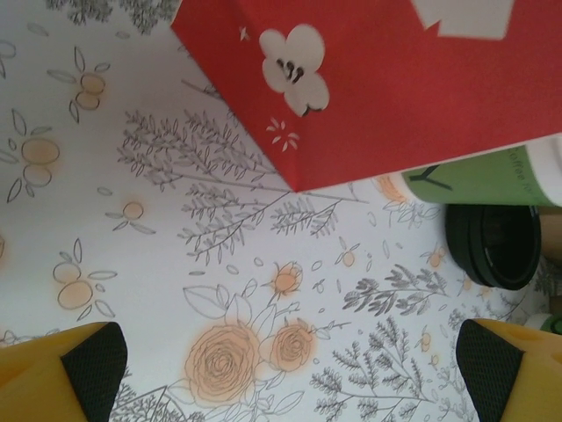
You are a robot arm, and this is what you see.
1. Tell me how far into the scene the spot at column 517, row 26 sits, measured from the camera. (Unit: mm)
81 millimeters.
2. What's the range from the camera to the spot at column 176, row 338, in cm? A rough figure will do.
16 centimeters.
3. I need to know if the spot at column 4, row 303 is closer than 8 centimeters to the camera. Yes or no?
No.
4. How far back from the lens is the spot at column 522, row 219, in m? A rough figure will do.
0.28 meters.
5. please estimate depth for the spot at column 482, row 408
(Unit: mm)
84 millimeters.
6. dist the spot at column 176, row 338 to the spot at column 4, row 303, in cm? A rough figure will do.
7 centimeters.
